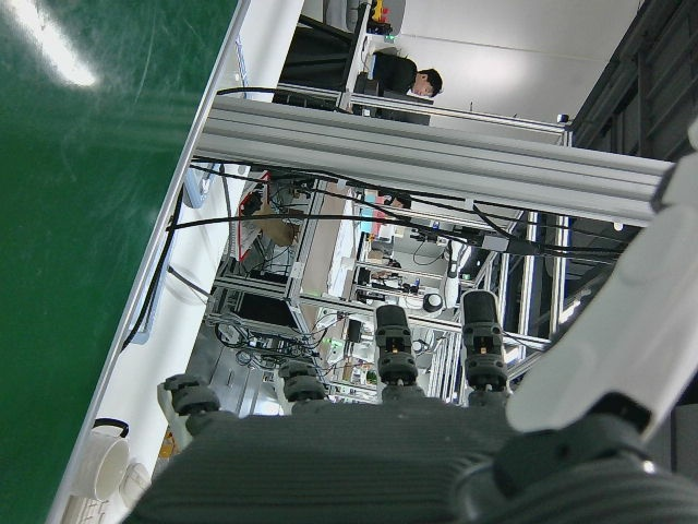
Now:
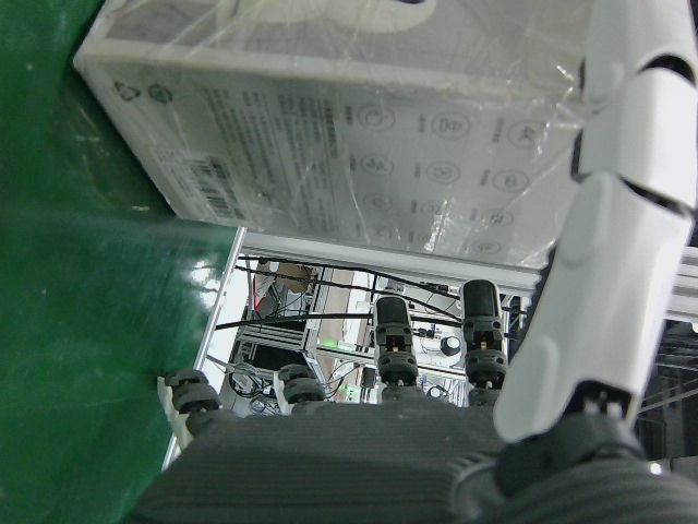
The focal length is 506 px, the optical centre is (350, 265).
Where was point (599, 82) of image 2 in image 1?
out of view
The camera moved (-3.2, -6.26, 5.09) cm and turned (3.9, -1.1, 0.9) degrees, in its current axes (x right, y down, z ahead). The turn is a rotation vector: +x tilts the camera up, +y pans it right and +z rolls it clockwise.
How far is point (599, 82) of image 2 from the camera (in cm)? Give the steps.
In image 1: out of view, so can't triangulate
Depth ≈ 8.3 cm
